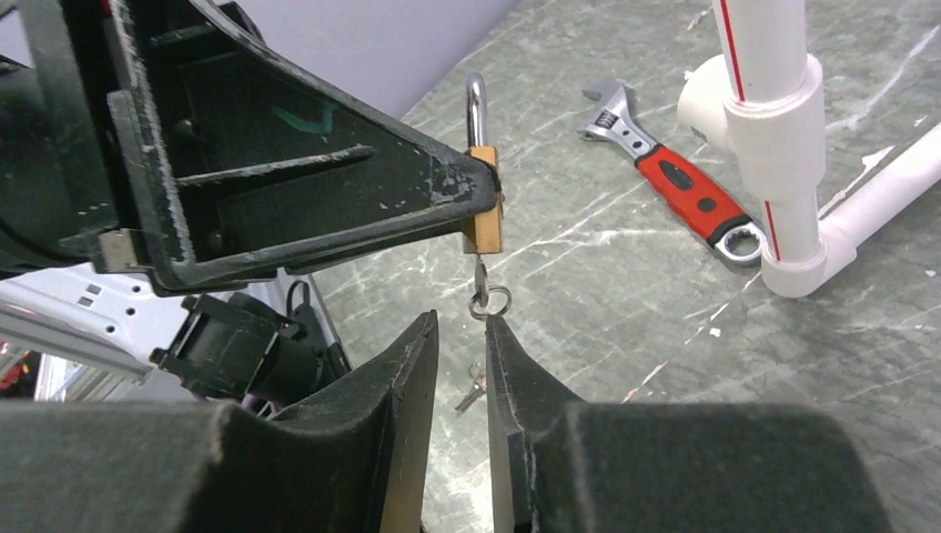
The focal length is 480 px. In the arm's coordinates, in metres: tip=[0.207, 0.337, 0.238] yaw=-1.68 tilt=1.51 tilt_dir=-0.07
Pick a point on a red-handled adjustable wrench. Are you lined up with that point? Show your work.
Red-handled adjustable wrench: at (694, 194)
Where the gripper would land if lowered vertically: (650, 472)
Offset right in the image ≈ 0.076 m
Offset up in the image ≈ 0.188 m
Image right, in the arm's axes = (cos(yaw), sin(yaw)) = (cos(-1.68), sin(-1.68)) = (-0.109, -0.994)
Image up, in the arm's axes = (-sin(yaw), cos(yaw)) = (0.994, -0.109)
Move = offset right × image right + offset up × image up = 0.076 × (-0.109, -0.994) + 0.188 × (0.994, -0.109) = (0.179, -0.096) m
Target = tip + move = (0.207, 0.337) + (0.179, -0.096) = (0.386, 0.241) m
Distance to move = √(0.179² + (-0.096)²) = 0.203 m
Lined up (within 0.02 m)? 0.203 ≥ 0.02, so no
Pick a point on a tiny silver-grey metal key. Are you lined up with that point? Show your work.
Tiny silver-grey metal key: at (468, 400)
Where the gripper would land if lowered vertically: (650, 472)
Offset right in the image ≈ -0.134 m
Offset up in the image ≈ 0.070 m
Image right, in the arm's axes = (cos(yaw), sin(yaw)) = (cos(-1.68), sin(-1.68)) = (-0.109, -0.994)
Image up, in the arm's axes = (-sin(yaw), cos(yaw)) = (0.994, -0.109)
Move = offset right × image right + offset up × image up = -0.134 × (-0.109, -0.994) + 0.070 × (0.994, -0.109) = (0.084, 0.126) m
Target = tip + move = (0.207, 0.337) + (0.084, 0.126) = (0.291, 0.463) m
Distance to move = √(0.084² + 0.126²) = 0.151 m
Lined up (within 0.02 m)? 0.151 ≥ 0.02, so no
